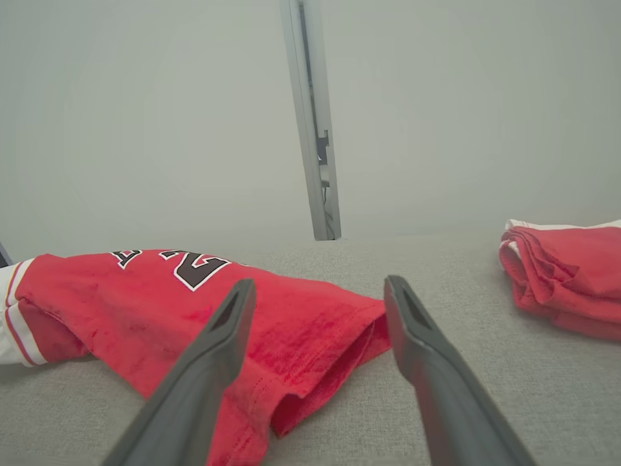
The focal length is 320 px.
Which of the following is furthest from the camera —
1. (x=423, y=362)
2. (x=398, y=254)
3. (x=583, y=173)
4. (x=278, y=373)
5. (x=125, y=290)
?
(x=583, y=173)

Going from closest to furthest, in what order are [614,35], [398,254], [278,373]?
[278,373], [398,254], [614,35]

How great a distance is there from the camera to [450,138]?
678mm

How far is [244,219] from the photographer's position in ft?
2.663

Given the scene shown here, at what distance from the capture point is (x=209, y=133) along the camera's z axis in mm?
742

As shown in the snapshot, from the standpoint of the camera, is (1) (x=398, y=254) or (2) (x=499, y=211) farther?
(2) (x=499, y=211)

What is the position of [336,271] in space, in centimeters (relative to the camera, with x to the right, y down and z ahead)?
(3.1, 4.6, 38.5)

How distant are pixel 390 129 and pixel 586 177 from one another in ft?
1.390

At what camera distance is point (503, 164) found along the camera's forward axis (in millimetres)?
678

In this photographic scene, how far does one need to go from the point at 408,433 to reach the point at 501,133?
2.163 ft

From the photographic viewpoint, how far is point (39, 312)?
0.270m

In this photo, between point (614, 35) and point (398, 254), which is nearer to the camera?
point (398, 254)

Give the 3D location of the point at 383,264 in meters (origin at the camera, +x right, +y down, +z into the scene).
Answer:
(0.090, 0.038, 0.392)

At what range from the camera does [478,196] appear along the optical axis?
2.339 feet

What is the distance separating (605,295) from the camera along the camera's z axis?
0.761ft

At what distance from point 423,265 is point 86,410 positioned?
35.3 cm

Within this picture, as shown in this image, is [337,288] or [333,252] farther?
[333,252]

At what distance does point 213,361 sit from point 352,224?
0.729 metres

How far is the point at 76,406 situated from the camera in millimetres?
243

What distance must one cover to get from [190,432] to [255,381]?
127mm

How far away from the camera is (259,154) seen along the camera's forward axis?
0.746 meters

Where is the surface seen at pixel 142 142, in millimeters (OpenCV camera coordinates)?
(-394, -211, 769)

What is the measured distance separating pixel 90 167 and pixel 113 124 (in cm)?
13.6
